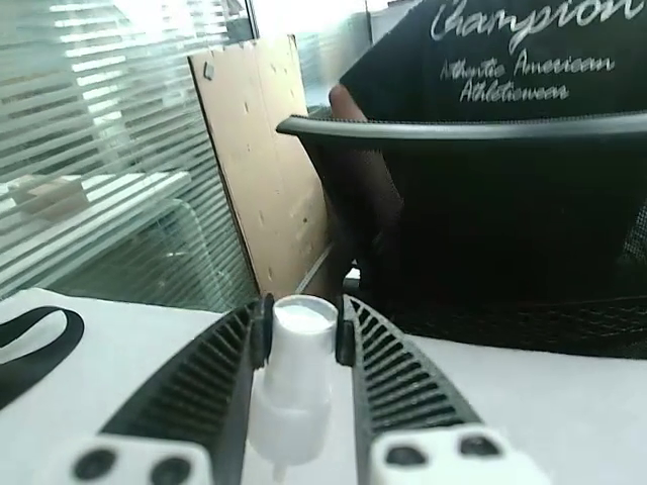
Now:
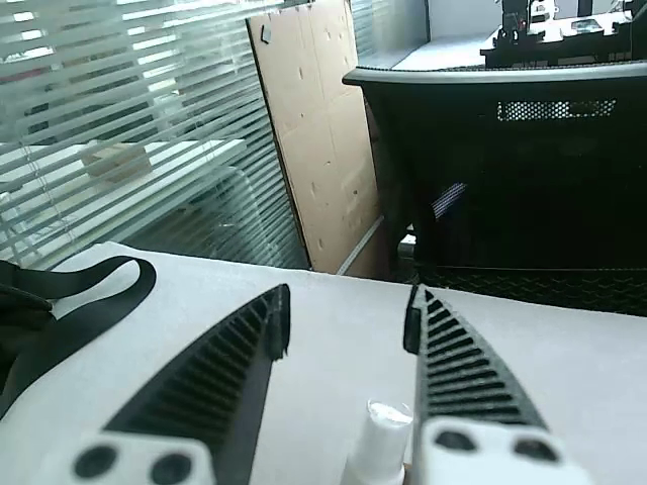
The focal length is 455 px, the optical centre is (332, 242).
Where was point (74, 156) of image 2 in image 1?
[6, 194]
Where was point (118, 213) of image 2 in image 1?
[53, 252]
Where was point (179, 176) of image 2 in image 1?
[119, 211]
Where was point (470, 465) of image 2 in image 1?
on the gripper
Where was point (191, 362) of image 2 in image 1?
on the gripper
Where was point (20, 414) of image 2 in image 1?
out of view
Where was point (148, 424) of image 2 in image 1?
on the gripper
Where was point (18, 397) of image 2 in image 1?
out of view
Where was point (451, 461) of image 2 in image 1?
on the gripper
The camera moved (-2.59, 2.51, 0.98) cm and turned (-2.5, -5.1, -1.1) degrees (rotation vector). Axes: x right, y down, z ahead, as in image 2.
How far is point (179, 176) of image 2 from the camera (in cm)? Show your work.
Match in image 1: (119, 211)
Lens distortion: small
With the camera's turn undone = (119, 211) rotated by (2.5, 5.1, 1.1) degrees = (167, 189)
Shift in y = 189 - 176 = 13 px
Pixels from centre = 189 - 242 = -53 px
Depth = (focal length · move down - pixels from centre · move ahead) / shift = (455 · 2.51 - (-53) · 0.98) / 13 = (1142.05 - (-51.94)) / 13 = 1193.99 / 13 = 91.8 cm
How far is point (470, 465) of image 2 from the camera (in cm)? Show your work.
Match in image 1: it moves with the camera, so can't triangulate
Estimated depth ≈ 7.3 cm
